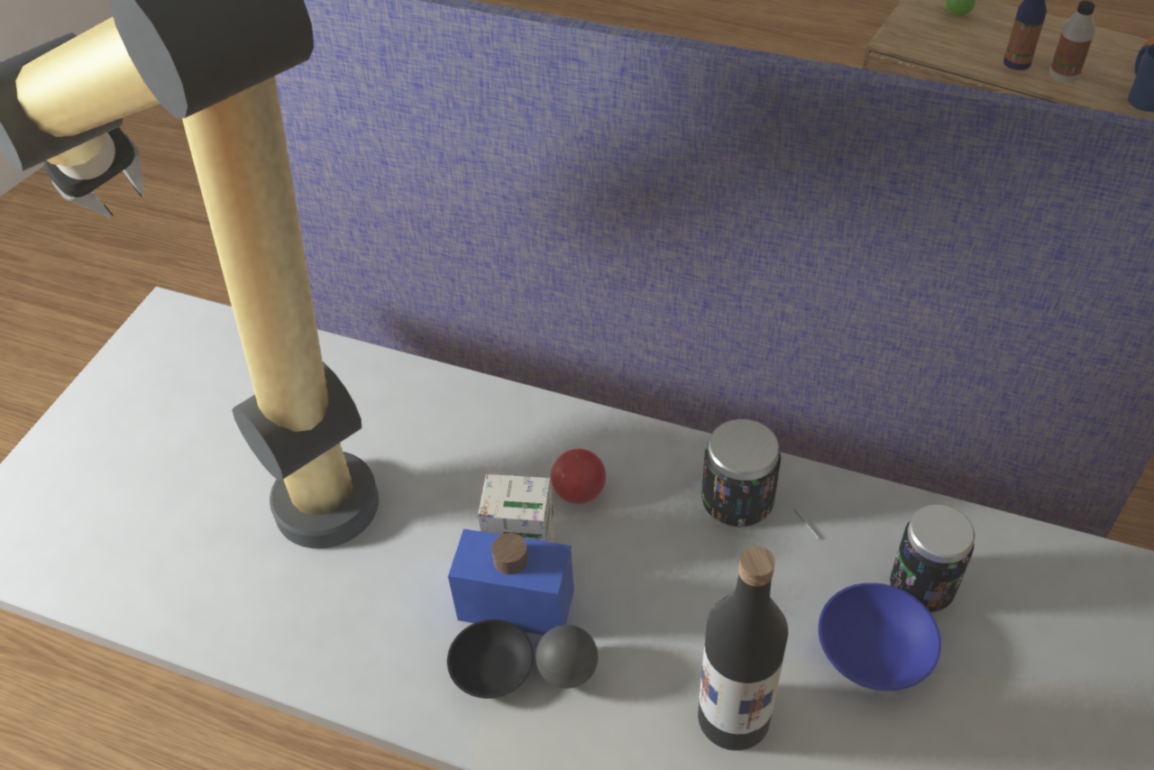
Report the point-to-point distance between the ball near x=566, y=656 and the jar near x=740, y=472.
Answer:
That's roughly 0.28 metres.
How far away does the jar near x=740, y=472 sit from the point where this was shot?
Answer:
Close to 1.29 metres.
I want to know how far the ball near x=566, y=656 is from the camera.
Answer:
Roughly 1.20 metres.
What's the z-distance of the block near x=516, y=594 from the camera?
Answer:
Roughly 1.23 metres.
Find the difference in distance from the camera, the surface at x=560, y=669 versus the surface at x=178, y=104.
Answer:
0.38 metres farther.
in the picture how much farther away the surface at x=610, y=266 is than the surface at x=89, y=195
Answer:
by 0.41 metres
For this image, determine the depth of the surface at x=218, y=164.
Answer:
Estimated at 0.90 metres.
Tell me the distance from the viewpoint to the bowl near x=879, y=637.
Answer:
1.26 metres or so.
